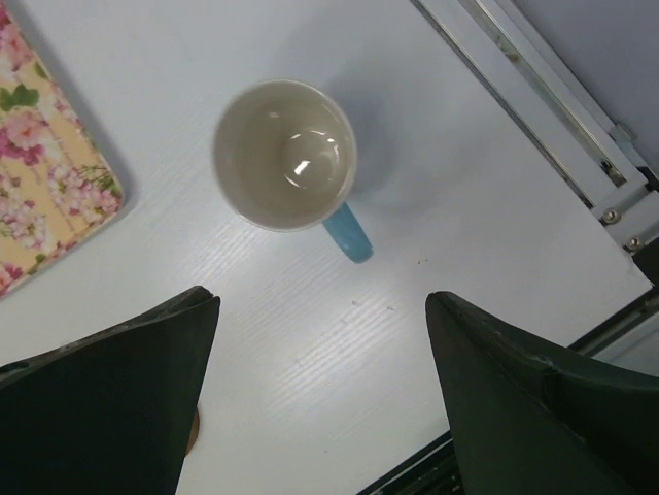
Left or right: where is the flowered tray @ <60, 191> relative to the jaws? left
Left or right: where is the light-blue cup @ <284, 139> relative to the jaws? left
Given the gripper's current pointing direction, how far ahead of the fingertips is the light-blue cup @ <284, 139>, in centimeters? 18.5
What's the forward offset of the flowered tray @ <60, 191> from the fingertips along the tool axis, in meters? 0.176
